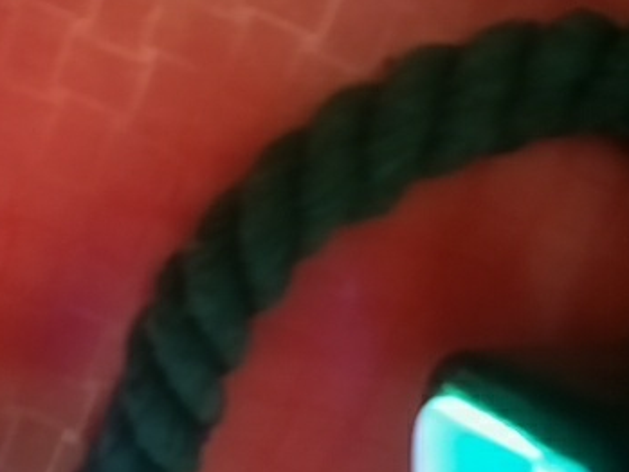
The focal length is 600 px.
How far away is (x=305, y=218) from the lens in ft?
0.206

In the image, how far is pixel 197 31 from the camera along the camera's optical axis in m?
0.067

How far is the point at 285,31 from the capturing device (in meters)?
0.068

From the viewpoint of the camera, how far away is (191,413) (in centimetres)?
6.5

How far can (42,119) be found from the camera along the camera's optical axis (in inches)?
2.63

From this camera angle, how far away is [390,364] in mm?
76

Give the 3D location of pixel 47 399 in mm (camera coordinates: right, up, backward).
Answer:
(-34, -22, -73)

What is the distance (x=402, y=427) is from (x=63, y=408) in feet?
0.145

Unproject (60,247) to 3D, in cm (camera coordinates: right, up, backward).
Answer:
(-3.1, -0.2, -7.0)

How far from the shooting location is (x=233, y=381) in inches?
2.91

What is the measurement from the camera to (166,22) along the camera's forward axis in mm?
66

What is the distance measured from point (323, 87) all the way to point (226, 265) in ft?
0.078

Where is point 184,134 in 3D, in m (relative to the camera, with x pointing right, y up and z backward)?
(-0.015, 0.012, -0.069)

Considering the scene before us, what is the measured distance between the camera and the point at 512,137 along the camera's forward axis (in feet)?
0.214

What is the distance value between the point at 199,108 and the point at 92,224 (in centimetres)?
1.9

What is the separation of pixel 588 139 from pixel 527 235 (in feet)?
0.042

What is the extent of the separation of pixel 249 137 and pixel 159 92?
1.2 cm

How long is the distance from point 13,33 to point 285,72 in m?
0.032
